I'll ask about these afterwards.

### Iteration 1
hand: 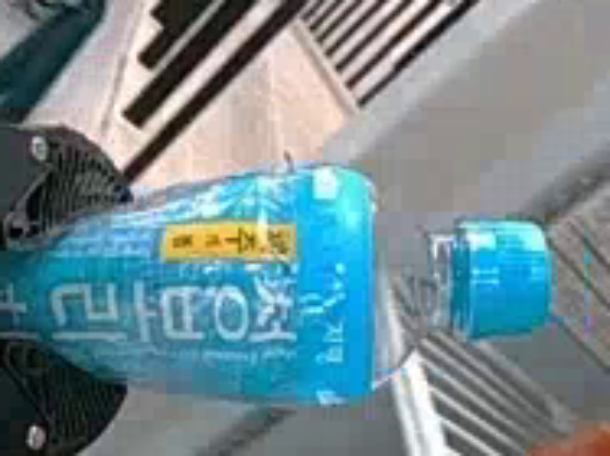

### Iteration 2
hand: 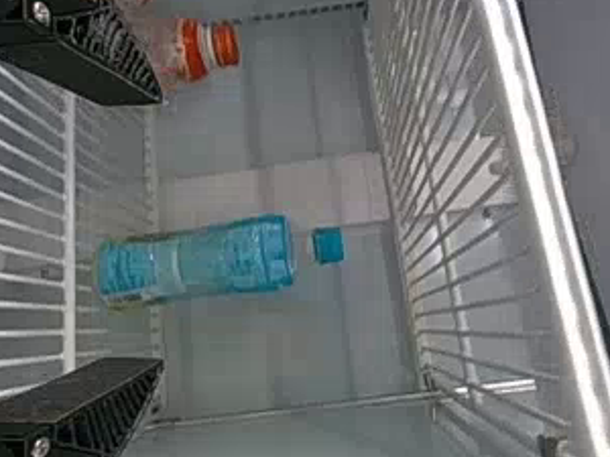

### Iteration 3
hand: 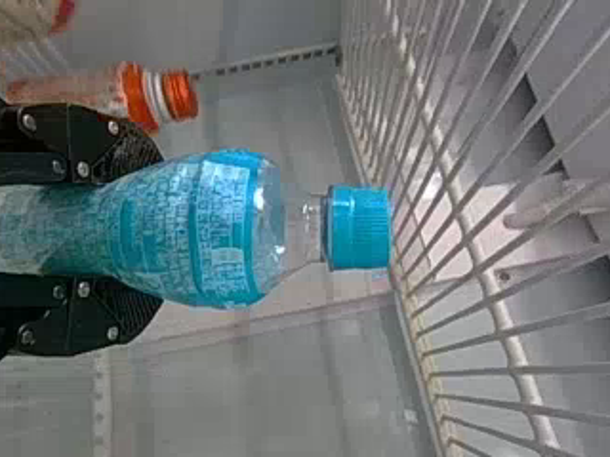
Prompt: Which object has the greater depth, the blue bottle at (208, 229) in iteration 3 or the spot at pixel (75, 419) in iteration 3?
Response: spot at pixel (75, 419) in iteration 3

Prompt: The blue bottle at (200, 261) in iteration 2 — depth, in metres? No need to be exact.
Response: 0.36

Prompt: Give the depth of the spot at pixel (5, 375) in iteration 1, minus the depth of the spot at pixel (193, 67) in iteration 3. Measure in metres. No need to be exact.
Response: -0.30

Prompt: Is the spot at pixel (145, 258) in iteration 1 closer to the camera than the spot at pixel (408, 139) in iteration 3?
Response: Yes.

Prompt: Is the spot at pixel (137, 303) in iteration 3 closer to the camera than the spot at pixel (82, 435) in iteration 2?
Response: No.

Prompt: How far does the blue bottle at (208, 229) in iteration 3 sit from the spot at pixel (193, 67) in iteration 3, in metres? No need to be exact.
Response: 0.37

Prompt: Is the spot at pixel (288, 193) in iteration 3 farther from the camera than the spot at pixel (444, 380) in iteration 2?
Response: No.

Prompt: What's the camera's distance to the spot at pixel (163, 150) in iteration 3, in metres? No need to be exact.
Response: 0.46

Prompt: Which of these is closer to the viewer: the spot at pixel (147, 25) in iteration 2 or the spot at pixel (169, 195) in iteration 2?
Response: spot at pixel (147, 25) in iteration 2

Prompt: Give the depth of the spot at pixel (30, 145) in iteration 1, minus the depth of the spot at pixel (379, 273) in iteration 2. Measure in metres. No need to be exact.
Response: -0.36

